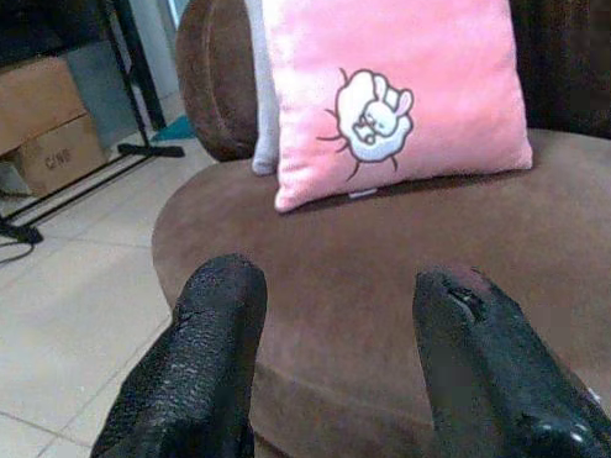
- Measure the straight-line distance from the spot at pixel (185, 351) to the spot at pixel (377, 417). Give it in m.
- Straight line: 0.350 m.
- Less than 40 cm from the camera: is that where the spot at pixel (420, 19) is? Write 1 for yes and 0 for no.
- 0
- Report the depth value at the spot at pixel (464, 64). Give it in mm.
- About 494 mm.
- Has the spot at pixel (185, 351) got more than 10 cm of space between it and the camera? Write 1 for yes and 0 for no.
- 0
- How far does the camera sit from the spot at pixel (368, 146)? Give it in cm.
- 49.5 cm.
